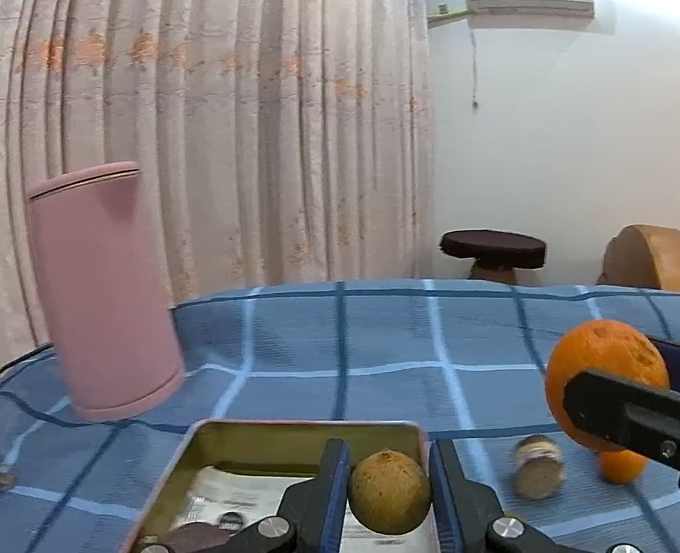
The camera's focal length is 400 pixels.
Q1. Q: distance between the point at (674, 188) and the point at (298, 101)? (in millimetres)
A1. roughly 2285 mm

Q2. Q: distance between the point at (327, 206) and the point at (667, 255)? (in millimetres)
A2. roughly 1390 mm

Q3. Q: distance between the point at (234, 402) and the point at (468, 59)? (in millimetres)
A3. roughly 2740 mm

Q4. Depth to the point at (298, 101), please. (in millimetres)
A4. roughly 1412 mm

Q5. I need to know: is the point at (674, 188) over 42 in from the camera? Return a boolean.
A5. true

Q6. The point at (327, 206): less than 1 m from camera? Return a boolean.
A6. false

